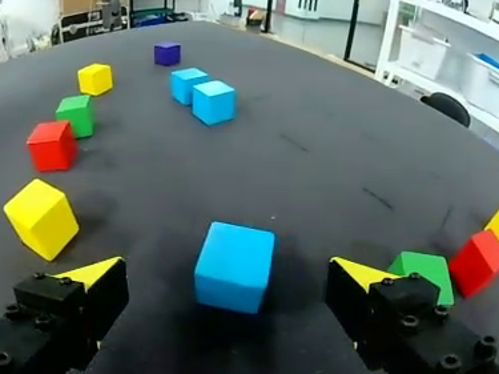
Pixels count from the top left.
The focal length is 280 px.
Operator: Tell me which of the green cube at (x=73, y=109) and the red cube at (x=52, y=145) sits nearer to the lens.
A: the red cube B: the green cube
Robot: A
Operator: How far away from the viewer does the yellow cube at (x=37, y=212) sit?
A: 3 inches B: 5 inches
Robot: B
